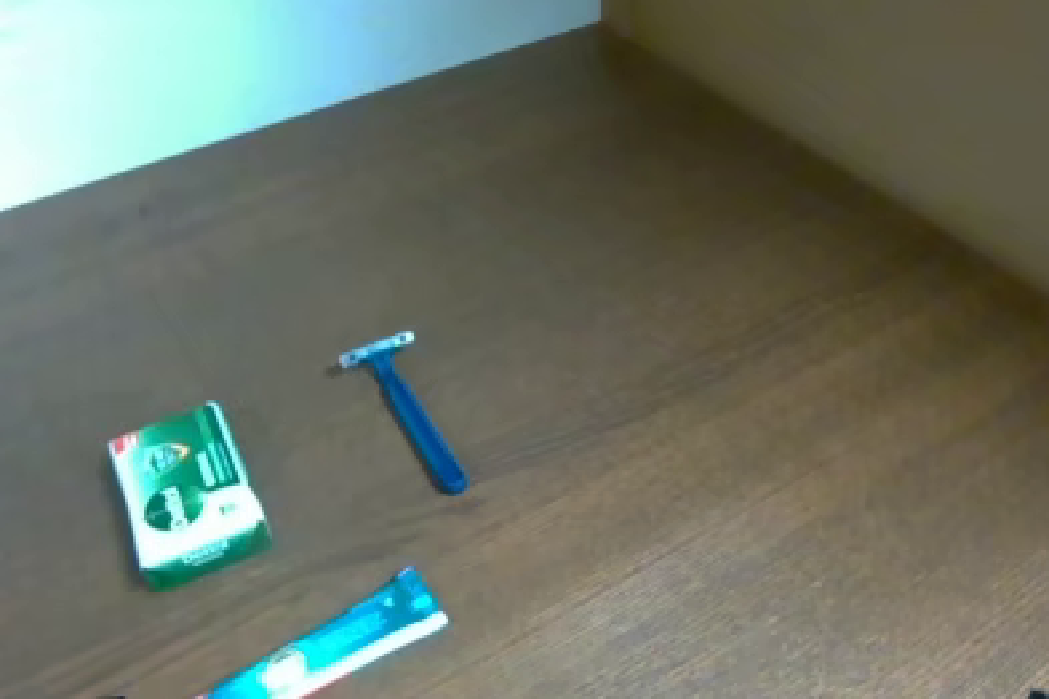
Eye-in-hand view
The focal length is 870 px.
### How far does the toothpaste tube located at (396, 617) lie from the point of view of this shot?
about 0.384 meters

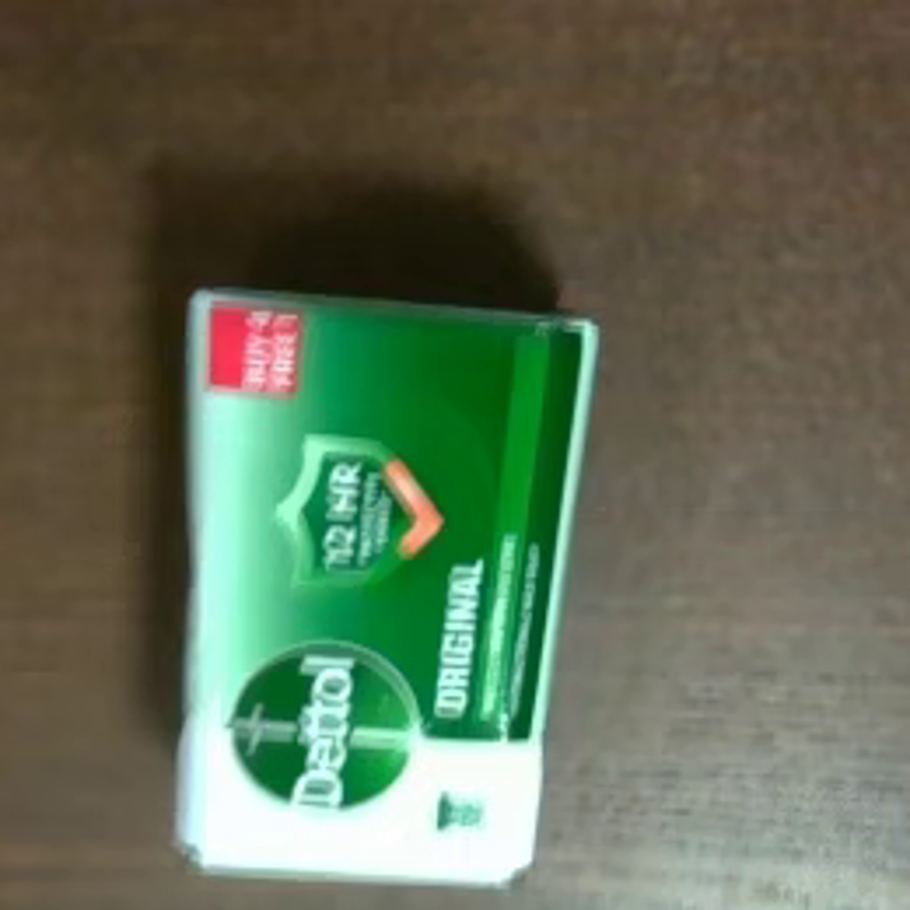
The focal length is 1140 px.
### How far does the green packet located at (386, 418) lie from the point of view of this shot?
about 0.157 meters

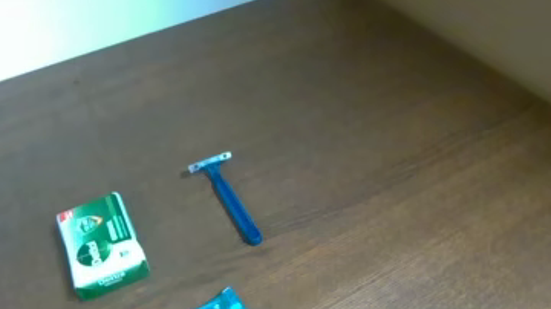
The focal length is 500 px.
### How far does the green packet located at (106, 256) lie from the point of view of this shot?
about 0.402 meters

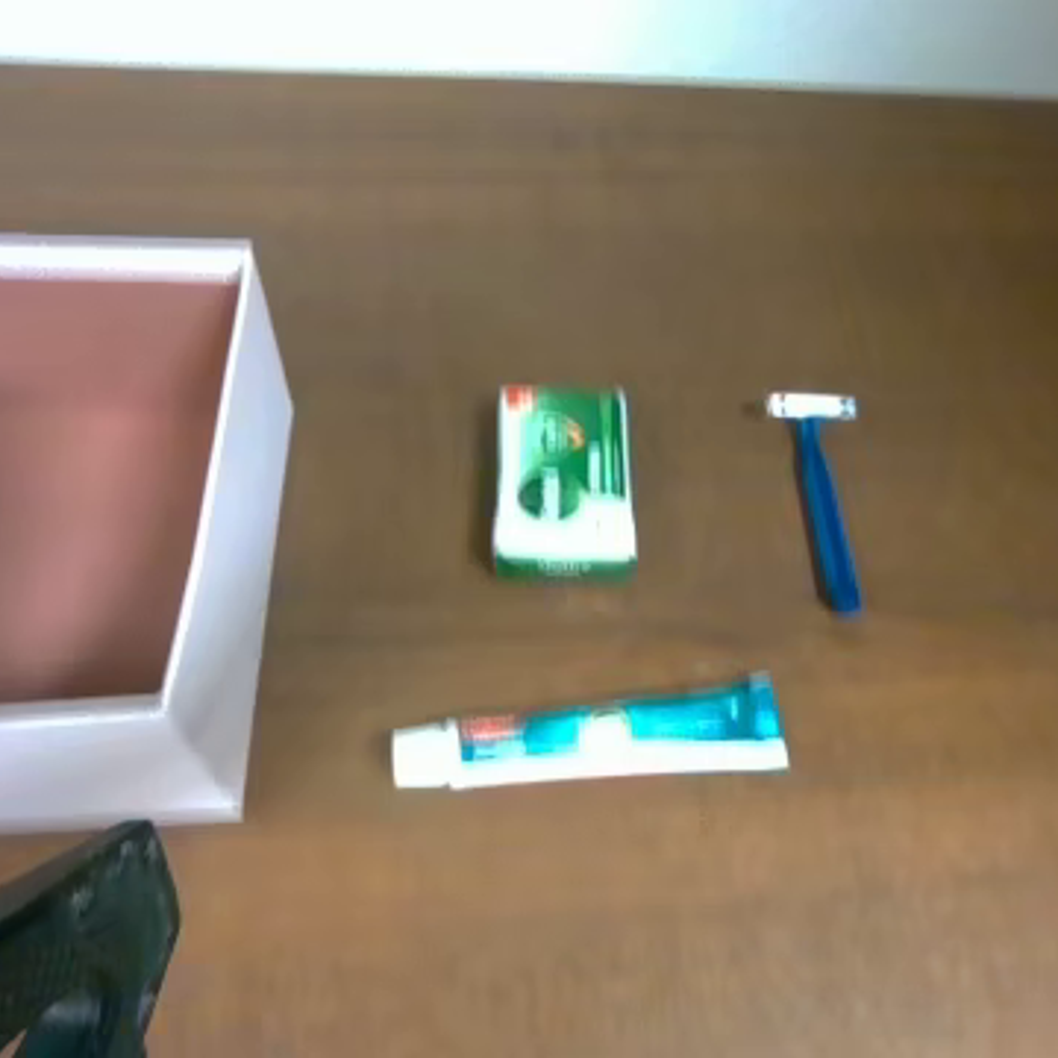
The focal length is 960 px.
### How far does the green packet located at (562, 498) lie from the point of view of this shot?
about 0.395 meters

